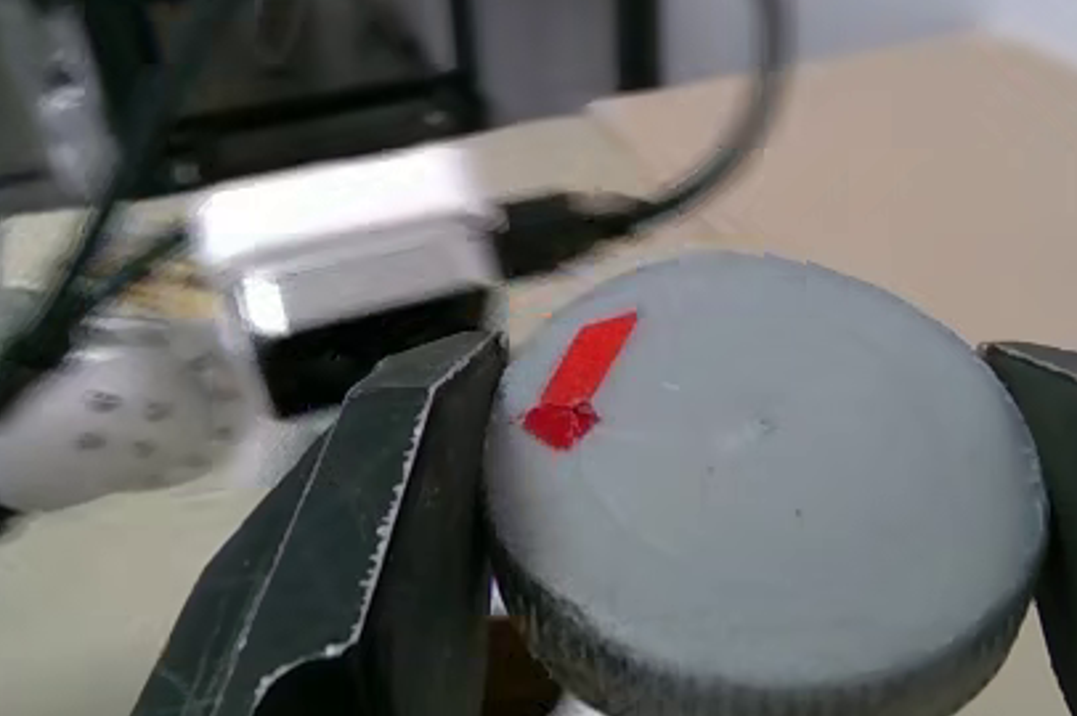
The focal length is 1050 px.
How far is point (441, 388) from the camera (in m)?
0.080
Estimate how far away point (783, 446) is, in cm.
8.6
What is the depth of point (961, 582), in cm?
7.7
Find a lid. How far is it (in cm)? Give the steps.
Pixel: (762, 537)
Edge pixels: (489, 507), (1046, 507)
Apparent size = 1046 − 489 = 557 px
Physical size ≈ 4.4 cm
Distance = focal length × physical size ÷ apparent size = 1050 × 4.4 ÷ 557 = 8.3 cm
